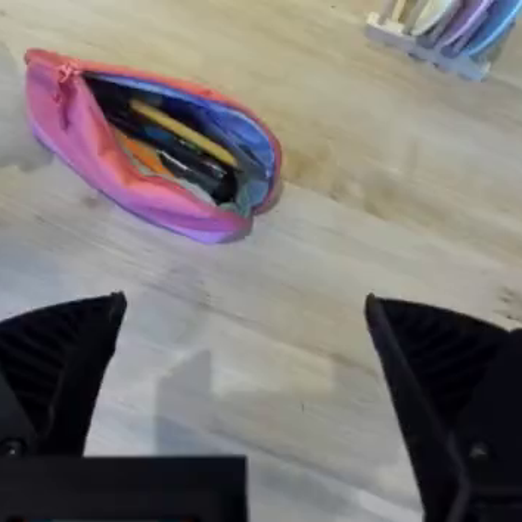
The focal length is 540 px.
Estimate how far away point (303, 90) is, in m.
0.514
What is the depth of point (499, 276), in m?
0.485
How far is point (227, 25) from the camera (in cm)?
52.4
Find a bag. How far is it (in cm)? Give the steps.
Location: (148, 148)
Opposite edges: (120, 205), (171, 77)
Apparent span = √((171 − 120)² + (205 − 77)²) = 138 px
Physical span ≈ 10.5 cm
Depth = focal length × physical span / apparent span = 540 × 10.5 / 138 = 41.1 cm
